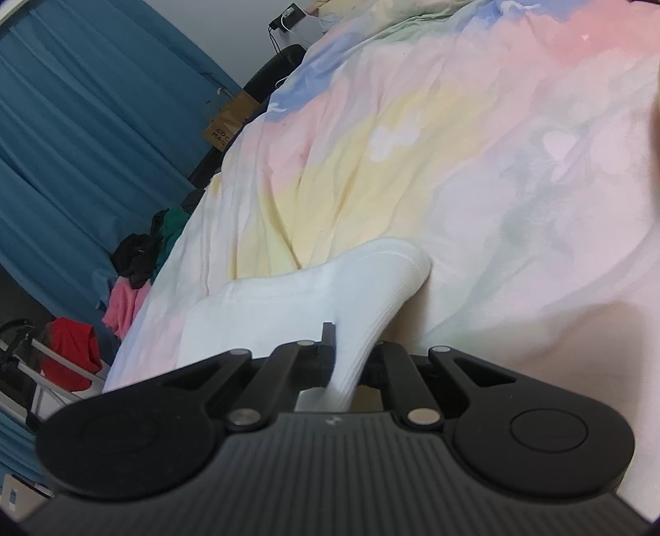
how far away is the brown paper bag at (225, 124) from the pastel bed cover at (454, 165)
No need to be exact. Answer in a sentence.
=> The direct distance between the pastel bed cover at (454, 165) and the brown paper bag at (225, 124) works out to 1330mm.
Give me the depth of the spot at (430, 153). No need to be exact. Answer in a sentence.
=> In camera coordinates, the spot at (430, 153) has a depth of 223mm.
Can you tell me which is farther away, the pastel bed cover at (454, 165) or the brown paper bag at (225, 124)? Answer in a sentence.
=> Seen from the camera, of the pastel bed cover at (454, 165) and the brown paper bag at (225, 124) the further one is the brown paper bag.
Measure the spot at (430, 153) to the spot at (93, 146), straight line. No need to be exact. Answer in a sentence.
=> The distance from the spot at (430, 153) to the spot at (93, 146) is 1669mm.
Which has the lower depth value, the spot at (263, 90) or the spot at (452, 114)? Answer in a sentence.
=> In the comparison between the spot at (263, 90) and the spot at (452, 114), the closer to the camera is the spot at (452, 114).
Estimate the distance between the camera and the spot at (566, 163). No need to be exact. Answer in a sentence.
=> The picture puts the spot at (566, 163) at a depth of 134mm.
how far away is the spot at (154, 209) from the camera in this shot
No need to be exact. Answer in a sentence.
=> The distance between the lens and the spot at (154, 209) is 1371mm.
